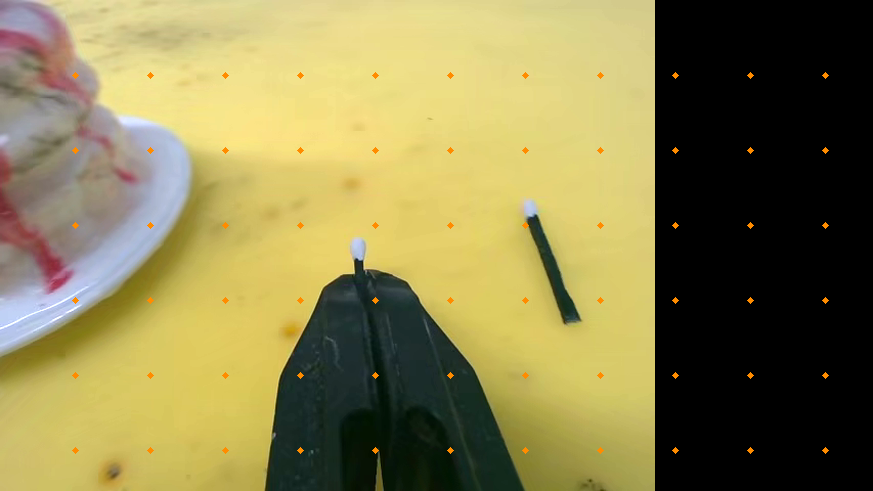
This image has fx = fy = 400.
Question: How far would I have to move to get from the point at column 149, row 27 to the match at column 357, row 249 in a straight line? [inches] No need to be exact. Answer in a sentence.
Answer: My estimate is 11 inches.

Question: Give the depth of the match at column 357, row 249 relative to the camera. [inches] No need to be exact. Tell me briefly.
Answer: About 5 inches.

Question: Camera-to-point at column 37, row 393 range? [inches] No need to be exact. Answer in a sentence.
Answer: It's about 4 inches away.

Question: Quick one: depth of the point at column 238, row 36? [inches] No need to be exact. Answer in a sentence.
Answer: I'd say 10 inches.

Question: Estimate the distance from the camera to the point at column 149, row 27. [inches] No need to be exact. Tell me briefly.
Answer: Maybe 11 inches.

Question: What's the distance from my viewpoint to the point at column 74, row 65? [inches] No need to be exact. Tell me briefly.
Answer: 4 inches or so.

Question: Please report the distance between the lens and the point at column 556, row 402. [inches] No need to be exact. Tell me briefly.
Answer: Maybe 4 inches.

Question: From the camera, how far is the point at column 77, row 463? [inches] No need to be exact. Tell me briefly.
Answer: Somewhere near 4 inches.

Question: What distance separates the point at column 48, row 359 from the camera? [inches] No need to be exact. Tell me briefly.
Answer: Depth: 4 inches.

